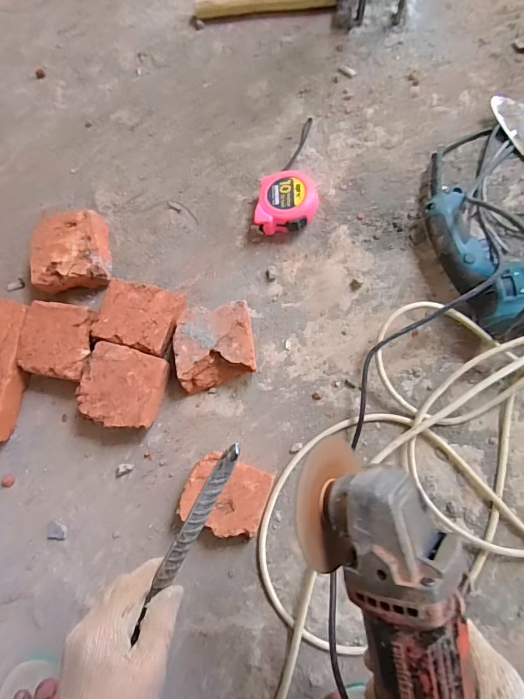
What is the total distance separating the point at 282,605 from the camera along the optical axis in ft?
1.695

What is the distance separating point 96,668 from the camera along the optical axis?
302 millimetres

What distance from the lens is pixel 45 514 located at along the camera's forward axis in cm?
57.0

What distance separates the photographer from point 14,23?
752mm

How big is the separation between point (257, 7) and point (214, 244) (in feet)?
1.297

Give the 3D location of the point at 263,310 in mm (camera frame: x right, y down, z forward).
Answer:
(1, -55, 629)

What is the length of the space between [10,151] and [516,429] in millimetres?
858

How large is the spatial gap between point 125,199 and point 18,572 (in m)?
0.554

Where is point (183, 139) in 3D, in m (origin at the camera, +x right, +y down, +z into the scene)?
(-0.124, -0.329, 0.700)

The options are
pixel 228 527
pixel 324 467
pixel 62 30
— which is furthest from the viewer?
pixel 62 30

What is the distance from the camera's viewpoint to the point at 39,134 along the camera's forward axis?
0.711 metres

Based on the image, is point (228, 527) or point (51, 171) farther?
point (51, 171)

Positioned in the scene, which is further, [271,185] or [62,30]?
[62,30]

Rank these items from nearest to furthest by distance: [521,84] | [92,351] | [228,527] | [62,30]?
1. [228,527]
2. [92,351]
3. [521,84]
4. [62,30]

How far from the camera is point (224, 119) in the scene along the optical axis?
27.60 inches

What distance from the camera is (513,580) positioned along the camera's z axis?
514 mm

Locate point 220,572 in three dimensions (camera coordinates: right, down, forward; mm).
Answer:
(-54, 286, 536)

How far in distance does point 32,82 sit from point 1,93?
0.175ft

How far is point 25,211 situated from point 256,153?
0.371m

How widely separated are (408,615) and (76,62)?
883 millimetres

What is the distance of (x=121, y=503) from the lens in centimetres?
57.1

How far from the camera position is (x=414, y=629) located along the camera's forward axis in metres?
0.246

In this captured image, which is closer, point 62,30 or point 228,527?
point 228,527
